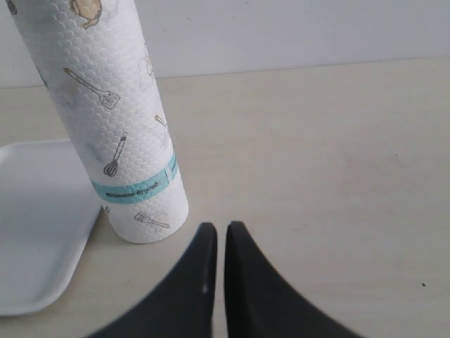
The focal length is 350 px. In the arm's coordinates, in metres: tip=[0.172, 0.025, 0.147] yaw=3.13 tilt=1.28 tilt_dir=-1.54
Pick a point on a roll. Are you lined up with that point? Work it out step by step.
Roll: at (86, 46)
Where the gripper would land if lowered vertically: below the picture
Error right in the picture ≈ -0.085 m
Error up in the picture ≈ 0.147 m
Picture right, in the arm's axes = (cos(yaw), sin(yaw)) = (cos(3.13), sin(3.13)) = (-1.000, 0.012)
Picture up, in the arm's axes = (-sin(yaw), cos(yaw)) = (-0.012, -1.000)
Move = error right · picture right + error up · picture up = -0.085 · (-1.000, 0.012) + 0.147 · (-0.012, -1.000) = (0.083, -0.148) m
Goal = tip + move = (0.172, 0.025) + (0.083, -0.148) = (0.255, -0.123) m
Length of the move = √(0.083² + (-0.148)²) = 0.170 m
Lined up (within 0.02 m)? 0.170 ≥ 0.02, so no
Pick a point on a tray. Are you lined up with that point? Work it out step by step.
Tray: at (50, 207)
Where the gripper would land if lowered vertically: below the picture
Error right in the picture ≈ -0.217 m
Error up in the picture ≈ 0.207 m
Picture right, in the arm's axes = (cos(yaw), sin(yaw)) = (cos(3.13), sin(3.13)) = (-1.000, 0.012)
Picture up, in the arm's axes = (-sin(yaw), cos(yaw)) = (-0.012, -1.000)
Move = error right · picture right + error up · picture up = -0.217 · (-1.000, 0.012) + 0.207 · (-0.012, -1.000) = (0.215, -0.210) m
Goal = tip + move = (0.172, 0.025) + (0.215, -0.210) = (0.387, -0.185) m
Length of the move = √(0.215² + (-0.210)²) = 0.301 m
Lined up (within 0.02 m)? 0.301 ≥ 0.02, so no
